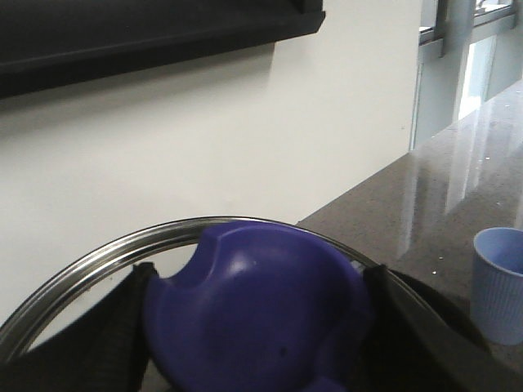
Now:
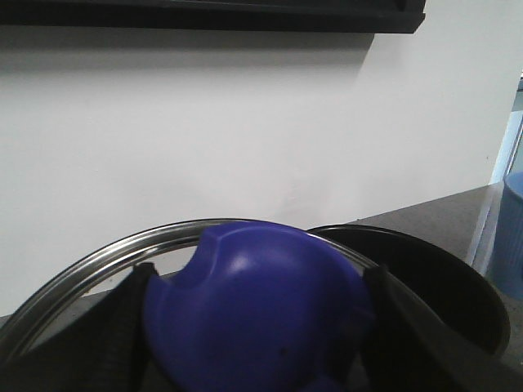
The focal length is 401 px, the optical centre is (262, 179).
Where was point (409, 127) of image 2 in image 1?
[328, 120]
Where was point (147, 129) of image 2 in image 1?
[40, 205]
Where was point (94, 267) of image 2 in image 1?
moved
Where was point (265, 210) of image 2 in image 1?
hidden
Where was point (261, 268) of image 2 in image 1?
moved
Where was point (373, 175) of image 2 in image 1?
[304, 176]
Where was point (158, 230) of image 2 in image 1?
moved
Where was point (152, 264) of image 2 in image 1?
on the gripper
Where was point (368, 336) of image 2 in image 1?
on the gripper
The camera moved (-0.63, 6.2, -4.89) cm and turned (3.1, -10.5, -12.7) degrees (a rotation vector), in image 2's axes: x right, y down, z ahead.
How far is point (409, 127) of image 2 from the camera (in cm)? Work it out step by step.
In image 1: (328, 120)
Lens distortion: small
Corrected for the turn = (328, 120) rotated by (-3.1, 10.5, 12.7) degrees = (415, 164)
Shift in y = 164 − 127 = 37 px
Pixels from centre = 164 − 179 = -15 px
Depth = (focal length × move down − pixels from centre × move ahead) ÷ shift = (401 × 6.2 − (-15) × (-4.89)) ÷ 37 = (2486.2 − 73.35) ÷ 37 = 2412.85 ÷ 37 = 65.2 cm
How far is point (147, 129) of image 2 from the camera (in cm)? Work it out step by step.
In image 1: (40, 205)
Lens distortion: small
Corrected for the turn = (40, 205) rotated by (-3.1, 10.5, 12.7) degrees = (125, 186)
Shift in y = 186 − 129 = 57 px
Pixels from centre = 186 − 179 = 7 px
Depth = (focal length × move down − pixels from centre × move ahead) ÷ shift = (401 × 6.2 − 7 × (-4.89)) ÷ 57 = (2486.2 − (-34.23)) ÷ 57 = 2520.43 ÷ 57 = 44.2 cm
